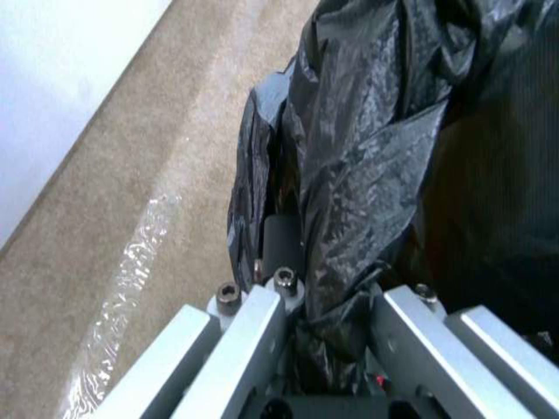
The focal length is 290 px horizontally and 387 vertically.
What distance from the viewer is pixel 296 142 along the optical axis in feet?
0.407

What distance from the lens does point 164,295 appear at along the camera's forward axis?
0.425 meters

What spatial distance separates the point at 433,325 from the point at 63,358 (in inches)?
17.52

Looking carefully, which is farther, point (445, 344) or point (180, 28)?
point (180, 28)

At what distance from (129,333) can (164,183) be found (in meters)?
0.198

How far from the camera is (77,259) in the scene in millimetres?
415

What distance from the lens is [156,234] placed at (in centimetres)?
46.1

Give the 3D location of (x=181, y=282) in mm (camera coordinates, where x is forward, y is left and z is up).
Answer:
(439, 152, -85)

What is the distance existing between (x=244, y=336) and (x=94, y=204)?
0.477 metres

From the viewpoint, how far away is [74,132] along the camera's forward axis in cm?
46.3

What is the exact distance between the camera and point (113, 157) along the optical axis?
49.8 cm

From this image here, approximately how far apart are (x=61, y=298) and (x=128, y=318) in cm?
9.2

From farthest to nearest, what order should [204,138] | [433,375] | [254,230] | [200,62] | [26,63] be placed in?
1. [200,62]
2. [204,138]
3. [26,63]
4. [254,230]
5. [433,375]

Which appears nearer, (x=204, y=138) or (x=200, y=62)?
(x=204, y=138)

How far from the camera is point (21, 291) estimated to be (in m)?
0.381

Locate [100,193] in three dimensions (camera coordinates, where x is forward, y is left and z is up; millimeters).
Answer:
(466, 296, 20)

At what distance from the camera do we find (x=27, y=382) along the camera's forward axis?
0.345m
